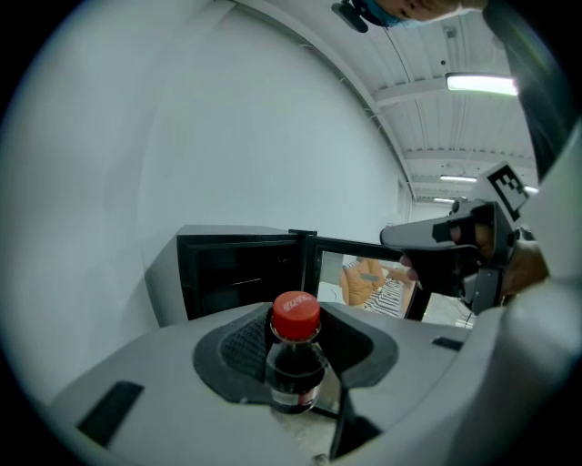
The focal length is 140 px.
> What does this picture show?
A gripper's wide-angle camera view shows a small bottle of dark liquid with a red cap, with an open black appliance behind it and a person holding another device on the right.
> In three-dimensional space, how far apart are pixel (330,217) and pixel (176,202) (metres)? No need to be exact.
1.05
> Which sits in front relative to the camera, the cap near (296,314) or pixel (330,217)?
cap near (296,314)
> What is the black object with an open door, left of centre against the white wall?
It is a box-shaped appliance that looks like a microwave or small oven.
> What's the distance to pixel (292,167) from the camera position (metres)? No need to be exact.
0.83
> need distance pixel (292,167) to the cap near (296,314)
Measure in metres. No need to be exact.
0.89
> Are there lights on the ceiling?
Yes, there are.
